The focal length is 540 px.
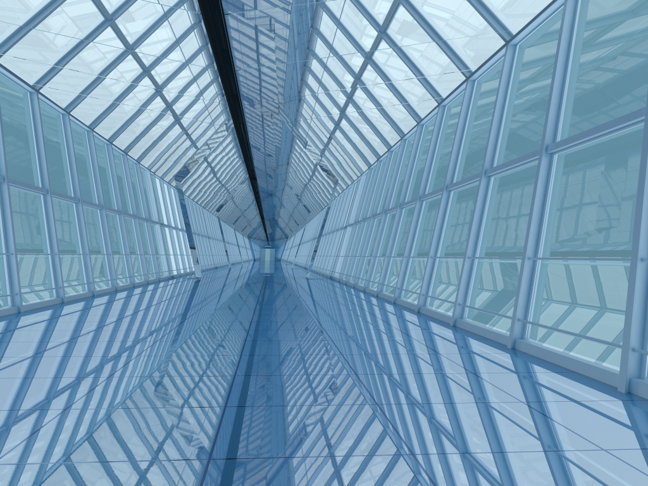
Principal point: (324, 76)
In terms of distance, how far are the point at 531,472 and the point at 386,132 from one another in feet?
42.3

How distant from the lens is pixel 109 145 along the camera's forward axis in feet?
58.7

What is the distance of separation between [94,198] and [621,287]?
3287 centimetres

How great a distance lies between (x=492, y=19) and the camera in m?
7.99

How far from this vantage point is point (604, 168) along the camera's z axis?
3756 cm

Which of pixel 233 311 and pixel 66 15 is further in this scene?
pixel 233 311

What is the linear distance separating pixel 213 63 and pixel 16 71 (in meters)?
5.56

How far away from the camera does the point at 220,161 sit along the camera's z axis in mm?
16660

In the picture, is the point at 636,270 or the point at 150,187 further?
the point at 150,187

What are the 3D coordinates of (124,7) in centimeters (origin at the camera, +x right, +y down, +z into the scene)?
(-239, -82, 640)

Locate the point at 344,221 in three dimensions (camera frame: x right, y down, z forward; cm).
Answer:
(93, 654, 2416)

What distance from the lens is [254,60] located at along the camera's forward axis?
7.74 meters

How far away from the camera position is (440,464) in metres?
2.56

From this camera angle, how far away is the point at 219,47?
748 cm

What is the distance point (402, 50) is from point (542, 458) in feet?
20.8

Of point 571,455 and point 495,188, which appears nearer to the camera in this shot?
point 571,455

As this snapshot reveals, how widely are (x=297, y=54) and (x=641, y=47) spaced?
45149 millimetres

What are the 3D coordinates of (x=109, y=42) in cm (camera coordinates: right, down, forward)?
(-312, -49, 778)

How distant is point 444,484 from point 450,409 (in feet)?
4.09

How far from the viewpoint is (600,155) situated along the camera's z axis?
37971 millimetres

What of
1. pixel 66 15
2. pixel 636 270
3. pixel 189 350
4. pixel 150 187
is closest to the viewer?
pixel 636 270

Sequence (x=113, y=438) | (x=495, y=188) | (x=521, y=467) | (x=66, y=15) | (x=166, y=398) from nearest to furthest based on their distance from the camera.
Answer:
1. (x=521, y=467)
2. (x=113, y=438)
3. (x=166, y=398)
4. (x=66, y=15)
5. (x=495, y=188)

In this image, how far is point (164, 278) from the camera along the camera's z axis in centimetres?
2147
